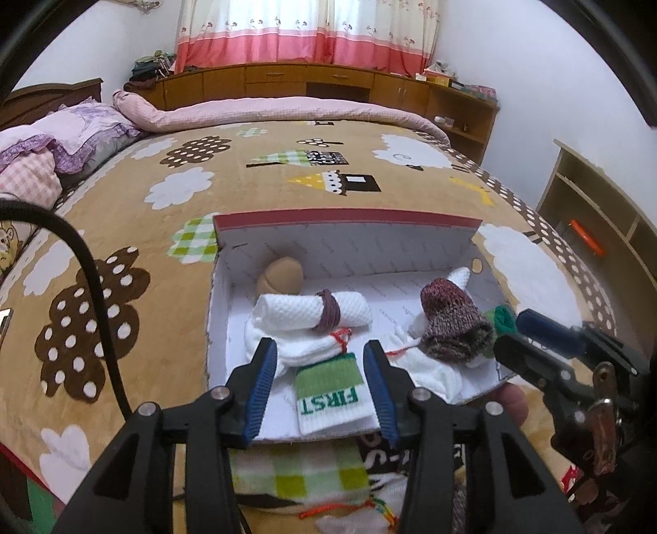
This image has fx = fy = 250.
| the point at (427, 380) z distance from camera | 177 mm |
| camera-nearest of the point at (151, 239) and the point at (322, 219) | the point at (322, 219) |
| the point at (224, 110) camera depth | 866 mm |
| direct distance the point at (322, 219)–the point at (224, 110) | 1043 mm |
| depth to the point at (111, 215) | 382 mm |
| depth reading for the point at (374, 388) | 96 mm |
